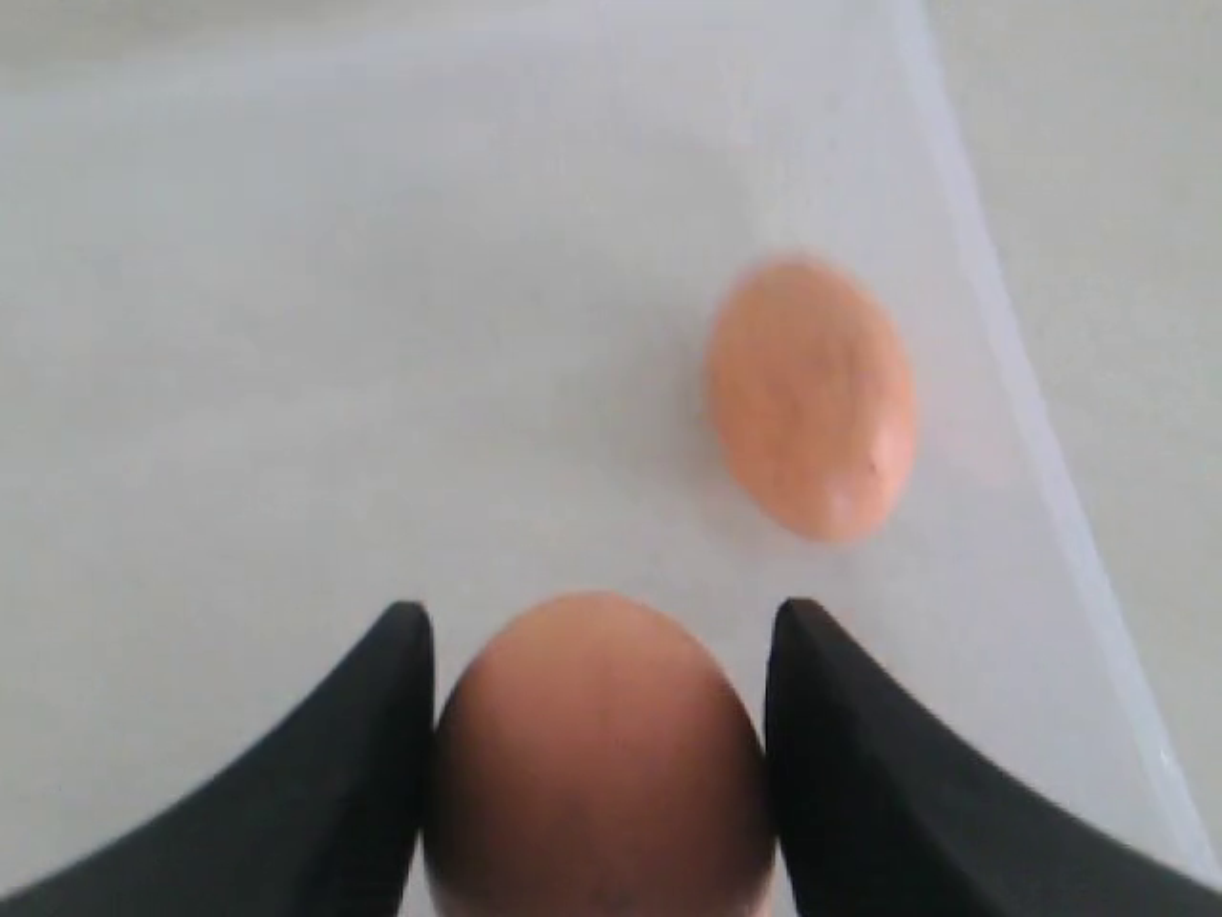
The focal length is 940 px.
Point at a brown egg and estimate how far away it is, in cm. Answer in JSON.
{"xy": [600, 788], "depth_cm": 9.6}
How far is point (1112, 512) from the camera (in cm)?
23.7
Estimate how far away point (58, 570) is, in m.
0.225
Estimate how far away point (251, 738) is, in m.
0.218
